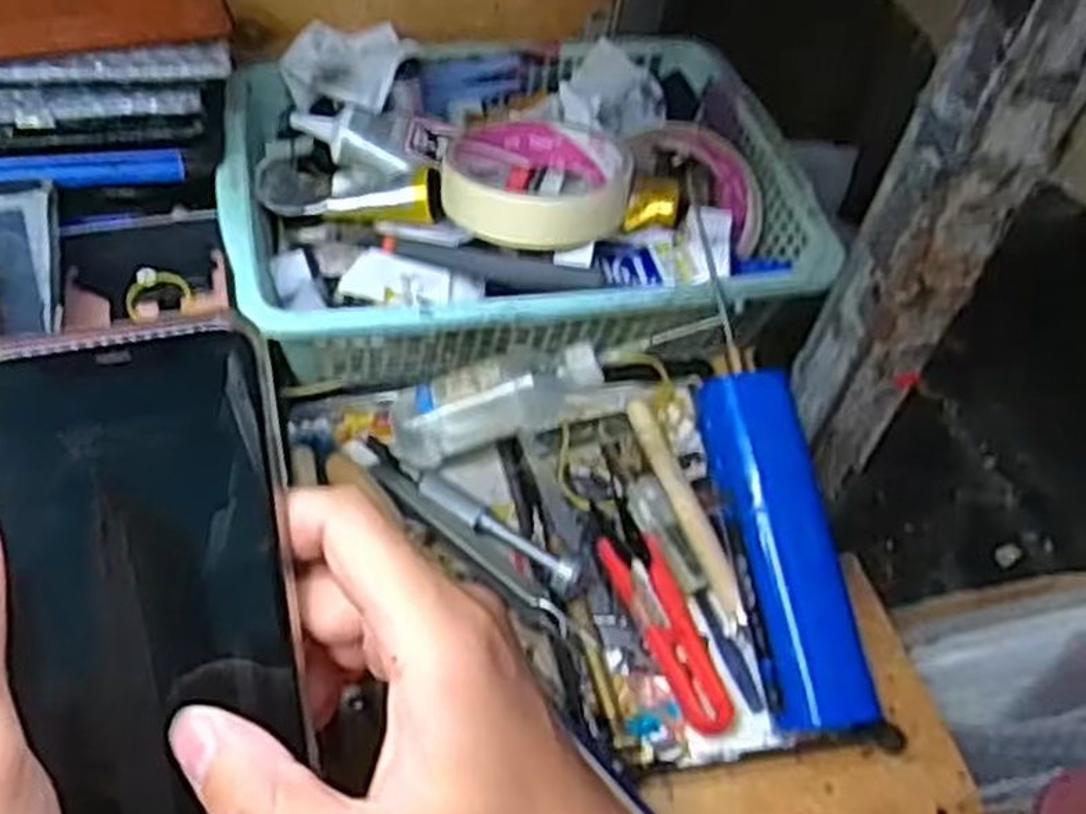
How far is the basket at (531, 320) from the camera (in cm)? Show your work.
Edges: (219, 237), (808, 178)
True size across the line of sight: about 28.8 cm
Size in the image = sqrt((808 - 219)^2 + (237 - 178)^2) = 592 px
Focal length: about 1050 px
Distance from the camera = focal length * true size / size in the image = 1050 * 28.8 / 592 = 51.1 cm
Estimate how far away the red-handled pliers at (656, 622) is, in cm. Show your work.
Edges: (595, 509), (722, 735)
True size across the line of sight: about 10.4 cm
Size in the image = sqrt((722 - 595)^2 + (735 - 509)^2) = 259 px
Distance from the camera = focal length * true size / size in the image = 1050 * 10.4 / 259 = 42.2 cm
